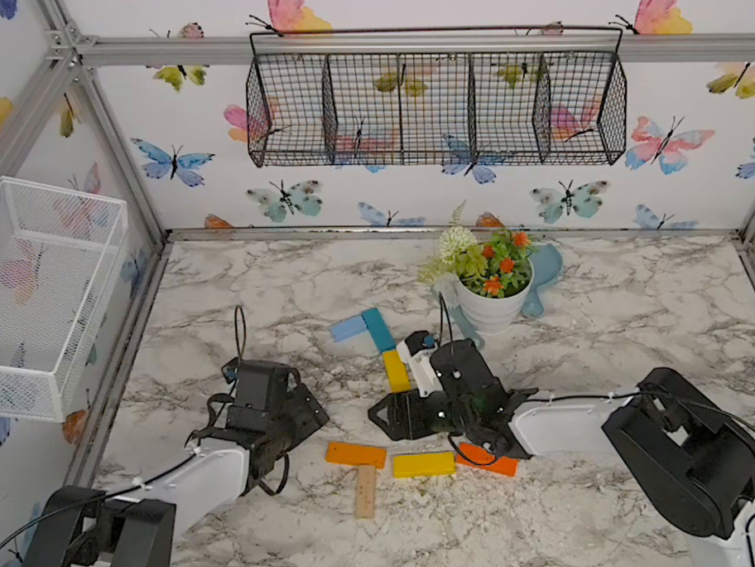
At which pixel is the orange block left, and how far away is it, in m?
(335, 452), 0.938 m
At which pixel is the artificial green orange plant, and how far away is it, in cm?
(499, 266), 98.4 cm
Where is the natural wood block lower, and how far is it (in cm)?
(364, 504), 88.3 cm
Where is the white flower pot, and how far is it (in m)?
(495, 314), 1.036 m
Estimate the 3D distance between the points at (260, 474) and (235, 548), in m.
0.249
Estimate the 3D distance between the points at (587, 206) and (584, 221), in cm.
3.8
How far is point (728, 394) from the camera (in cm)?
101.2
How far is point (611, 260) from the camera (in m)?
1.203
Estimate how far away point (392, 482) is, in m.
0.921
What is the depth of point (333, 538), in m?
0.869
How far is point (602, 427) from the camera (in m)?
0.565
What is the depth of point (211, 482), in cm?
59.0
